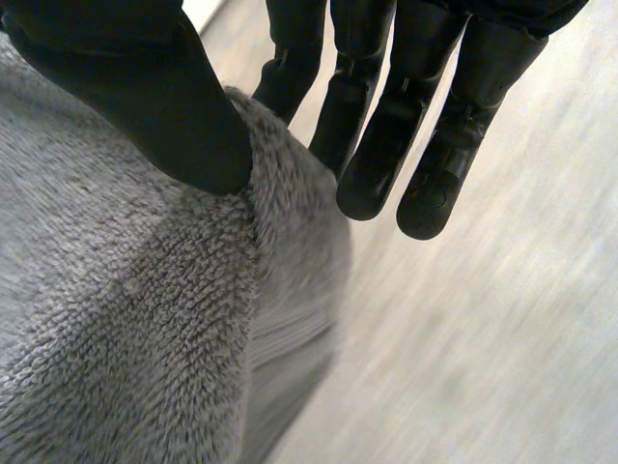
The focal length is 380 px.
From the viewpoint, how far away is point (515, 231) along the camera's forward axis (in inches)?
21.44

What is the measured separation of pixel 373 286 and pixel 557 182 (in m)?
0.307

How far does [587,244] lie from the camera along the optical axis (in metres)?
0.516

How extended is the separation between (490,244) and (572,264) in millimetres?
106

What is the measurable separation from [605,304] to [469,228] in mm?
191

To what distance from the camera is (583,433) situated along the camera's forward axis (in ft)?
1.481

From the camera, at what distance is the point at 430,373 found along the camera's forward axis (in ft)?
1.698

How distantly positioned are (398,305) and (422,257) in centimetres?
8.2

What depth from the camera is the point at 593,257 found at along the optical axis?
1.670ft

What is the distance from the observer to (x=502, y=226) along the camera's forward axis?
551mm

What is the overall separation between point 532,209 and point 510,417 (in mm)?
284

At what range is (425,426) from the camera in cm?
49.8

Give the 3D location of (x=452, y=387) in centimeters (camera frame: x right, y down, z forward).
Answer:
(19.6, 21.1, 50.5)

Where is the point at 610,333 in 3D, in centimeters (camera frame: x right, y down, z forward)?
(38.6, 13.3, 47.6)

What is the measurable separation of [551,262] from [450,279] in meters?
0.136

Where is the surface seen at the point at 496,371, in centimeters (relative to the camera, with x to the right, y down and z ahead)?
(25.2, 18.8, 49.7)

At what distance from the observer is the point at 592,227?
521 millimetres

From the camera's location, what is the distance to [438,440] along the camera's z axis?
19.25 inches
